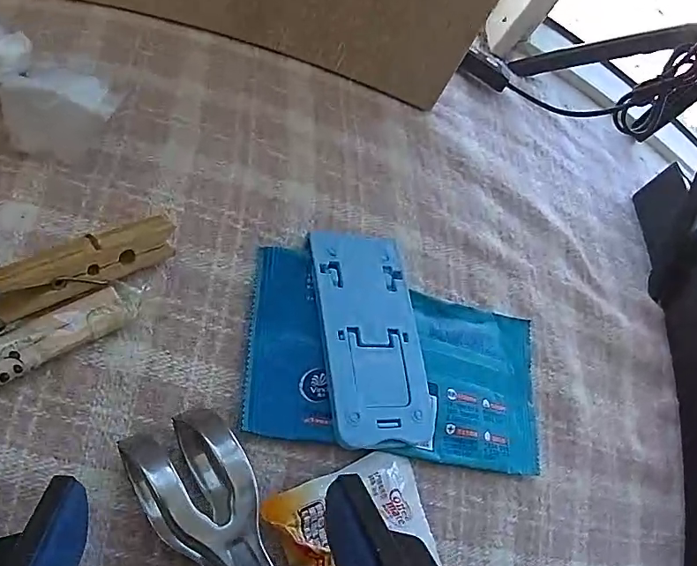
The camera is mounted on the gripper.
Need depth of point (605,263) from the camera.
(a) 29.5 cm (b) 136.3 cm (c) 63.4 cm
a
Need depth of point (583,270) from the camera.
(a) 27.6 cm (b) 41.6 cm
a
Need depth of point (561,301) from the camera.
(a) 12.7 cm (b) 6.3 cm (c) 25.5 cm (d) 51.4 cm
c
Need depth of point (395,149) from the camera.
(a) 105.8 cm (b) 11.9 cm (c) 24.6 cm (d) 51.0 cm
c
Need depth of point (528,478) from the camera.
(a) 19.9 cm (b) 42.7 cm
a
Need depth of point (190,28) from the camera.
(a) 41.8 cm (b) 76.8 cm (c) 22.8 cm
c
